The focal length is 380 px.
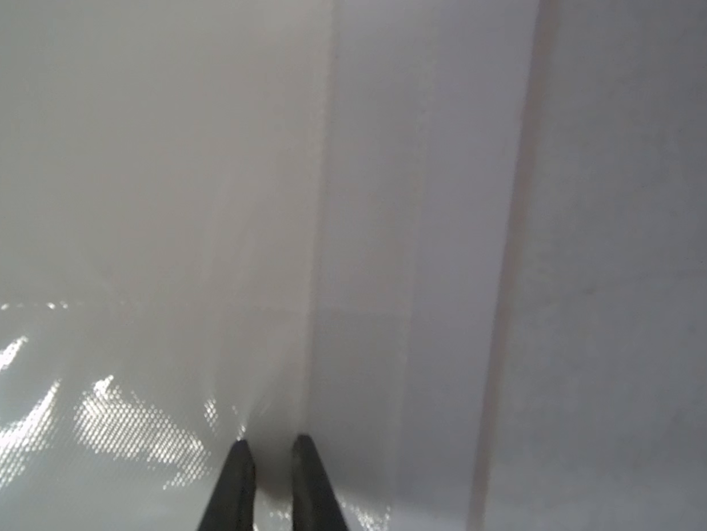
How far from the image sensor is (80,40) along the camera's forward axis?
71 millimetres

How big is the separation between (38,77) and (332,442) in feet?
0.346

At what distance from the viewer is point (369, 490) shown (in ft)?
0.333

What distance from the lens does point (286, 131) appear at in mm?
82

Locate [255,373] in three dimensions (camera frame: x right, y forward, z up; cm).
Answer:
(-2.5, 9.3, -2.5)

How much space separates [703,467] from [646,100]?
0.076 m

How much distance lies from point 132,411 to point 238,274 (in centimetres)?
4.4

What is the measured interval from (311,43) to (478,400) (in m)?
0.084

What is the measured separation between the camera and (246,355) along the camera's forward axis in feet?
0.302

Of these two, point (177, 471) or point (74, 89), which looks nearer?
point (74, 89)

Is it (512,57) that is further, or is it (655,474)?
(655,474)

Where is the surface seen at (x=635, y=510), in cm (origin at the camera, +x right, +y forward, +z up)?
(6.2, 10.8, -5.2)

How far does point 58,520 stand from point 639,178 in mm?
160

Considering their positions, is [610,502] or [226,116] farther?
[610,502]

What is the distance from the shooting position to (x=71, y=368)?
8.5 centimetres

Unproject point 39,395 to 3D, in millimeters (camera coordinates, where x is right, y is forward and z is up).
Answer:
(-80, 85, -32)

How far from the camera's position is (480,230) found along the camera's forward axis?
0.093 m

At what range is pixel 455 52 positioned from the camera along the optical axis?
0.085 m

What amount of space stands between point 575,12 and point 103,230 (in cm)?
10.9

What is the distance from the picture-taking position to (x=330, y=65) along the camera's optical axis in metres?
0.081

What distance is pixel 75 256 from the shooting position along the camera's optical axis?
0.080 metres
